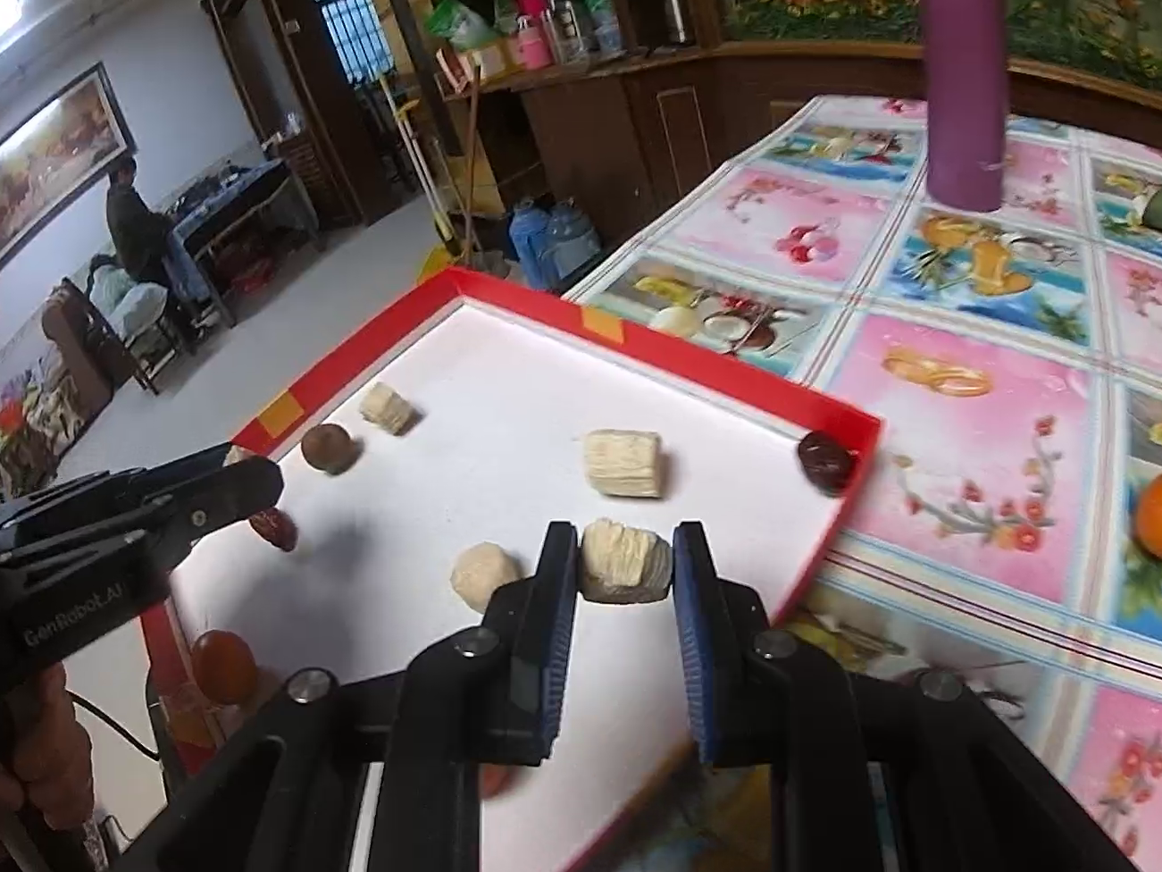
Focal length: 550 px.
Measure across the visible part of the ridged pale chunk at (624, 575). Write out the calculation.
Actual size ≈ 1.8 cm
Endpoints: (623, 605), (627, 525)
Size in the image = √((627 − 623)² + (605 − 525)²) = 80 px
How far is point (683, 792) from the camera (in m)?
0.131
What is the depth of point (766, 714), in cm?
6.9
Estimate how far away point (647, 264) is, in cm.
33.3
